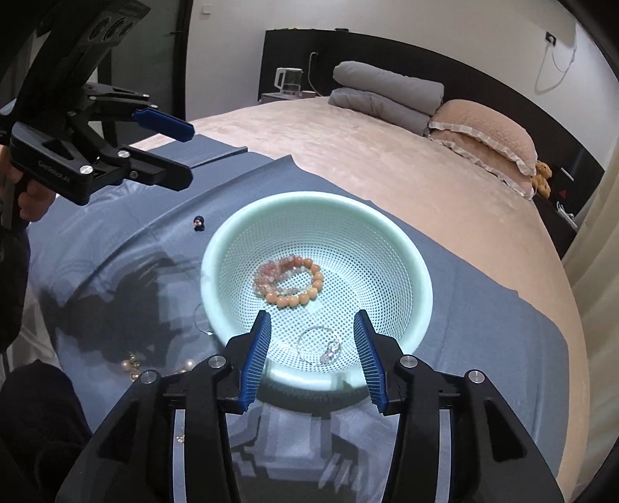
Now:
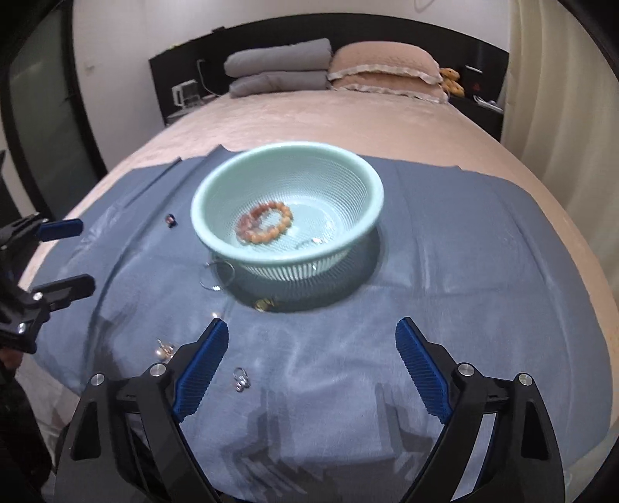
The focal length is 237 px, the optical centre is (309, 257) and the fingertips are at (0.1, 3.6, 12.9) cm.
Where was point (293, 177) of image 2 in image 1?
[344, 241]
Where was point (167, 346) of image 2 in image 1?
[136, 363]
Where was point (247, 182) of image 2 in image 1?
[293, 226]
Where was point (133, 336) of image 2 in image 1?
[111, 332]
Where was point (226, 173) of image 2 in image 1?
[274, 209]
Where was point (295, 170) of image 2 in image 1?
[350, 234]
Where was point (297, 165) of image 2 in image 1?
[354, 230]
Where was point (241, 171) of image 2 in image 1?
[292, 212]
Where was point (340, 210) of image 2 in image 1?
[375, 305]
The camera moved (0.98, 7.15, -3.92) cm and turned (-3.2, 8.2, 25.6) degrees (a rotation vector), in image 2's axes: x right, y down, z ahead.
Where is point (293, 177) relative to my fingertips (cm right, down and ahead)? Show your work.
Match in image 1: (344, 241)
Lens distortion: too large to triangulate
Depth: about 31.3 cm
Right of the camera: about -2.2 cm
Down from the camera: about -11.1 cm
From the fingertips = (right, down, depth) - fingertips = (-2.2, -11.1, 31.3) - (0.1, 3.6, 12.9) = (-2.3, -14.7, 18.4) cm
Between the fingers? no
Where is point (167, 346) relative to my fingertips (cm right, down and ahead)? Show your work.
Match in image 1: (136, 363)
Lens distortion: too large to triangulate
Depth: about 19.4 cm
Right of the camera: about -14.2 cm
Down from the camera: about 8.8 cm
From the fingertips = (right, down, depth) - fingertips = (-14.2, 8.8, 19.4) - (0.1, 3.6, 12.9) = (-14.3, 5.2, 6.5) cm
Between the fingers? no
